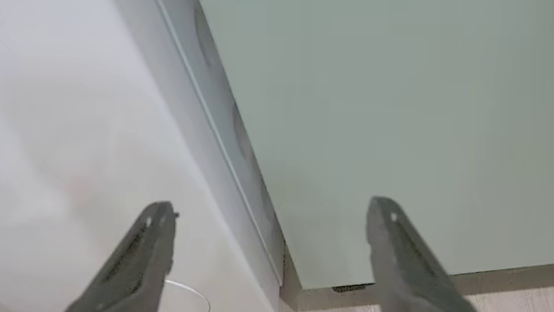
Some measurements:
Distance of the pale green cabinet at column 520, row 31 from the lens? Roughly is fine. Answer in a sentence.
The camera sees the pale green cabinet at column 520, row 31 at a depth of 10 inches.

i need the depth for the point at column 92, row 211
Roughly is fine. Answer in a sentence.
The point at column 92, row 211 sits 14 inches from the camera.

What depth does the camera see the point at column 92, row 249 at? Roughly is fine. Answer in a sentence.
From where the picture was taken, the point at column 92, row 249 is about 15 inches away.

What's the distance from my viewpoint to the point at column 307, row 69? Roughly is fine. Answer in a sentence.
Looking through the camera, the point at column 307, row 69 is about 10 inches away.

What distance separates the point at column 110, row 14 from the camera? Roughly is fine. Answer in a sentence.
The camera is separated from the point at column 110, row 14 by 9 inches.

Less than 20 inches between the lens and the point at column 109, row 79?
yes

